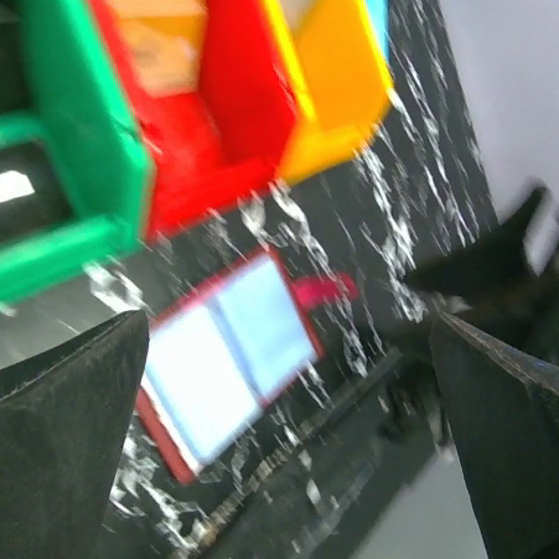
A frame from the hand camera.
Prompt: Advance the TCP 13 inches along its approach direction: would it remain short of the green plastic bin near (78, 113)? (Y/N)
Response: N

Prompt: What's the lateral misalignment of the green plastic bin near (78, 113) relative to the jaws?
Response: Left: 4.3 inches

